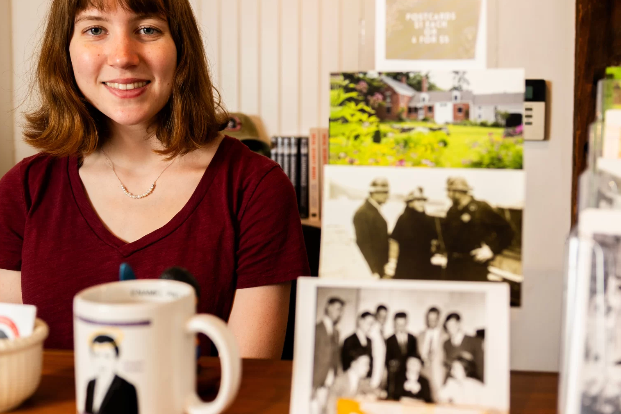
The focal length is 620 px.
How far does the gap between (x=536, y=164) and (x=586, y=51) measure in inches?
19.4

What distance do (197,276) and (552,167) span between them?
6.02ft

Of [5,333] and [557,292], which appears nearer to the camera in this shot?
[5,333]

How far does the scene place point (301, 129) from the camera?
8.78 feet

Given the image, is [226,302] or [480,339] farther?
[226,302]

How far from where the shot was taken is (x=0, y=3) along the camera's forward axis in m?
2.26

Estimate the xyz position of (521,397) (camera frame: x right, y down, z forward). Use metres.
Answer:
(0.21, 0.19, 0.62)

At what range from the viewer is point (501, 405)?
55 centimetres

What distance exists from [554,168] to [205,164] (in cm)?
175

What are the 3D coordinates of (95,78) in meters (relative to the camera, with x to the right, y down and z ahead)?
(-0.40, -0.24, 1.15)

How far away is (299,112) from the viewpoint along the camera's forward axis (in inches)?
105

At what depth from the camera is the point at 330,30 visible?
2.62 meters

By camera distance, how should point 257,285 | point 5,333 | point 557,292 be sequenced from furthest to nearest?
1. point 557,292
2. point 257,285
3. point 5,333

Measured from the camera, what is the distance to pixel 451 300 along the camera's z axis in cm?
57

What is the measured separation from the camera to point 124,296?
0.58 m

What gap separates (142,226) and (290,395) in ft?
2.03

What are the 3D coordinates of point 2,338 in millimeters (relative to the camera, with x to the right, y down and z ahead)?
(-297, 127, 595)

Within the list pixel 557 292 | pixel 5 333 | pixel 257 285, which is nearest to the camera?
pixel 5 333

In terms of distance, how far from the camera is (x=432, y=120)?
0.59 metres

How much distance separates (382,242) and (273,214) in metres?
0.59

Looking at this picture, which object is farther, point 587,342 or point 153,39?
point 153,39

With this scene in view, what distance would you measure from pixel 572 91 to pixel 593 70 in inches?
10.2

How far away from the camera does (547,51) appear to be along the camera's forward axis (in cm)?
248
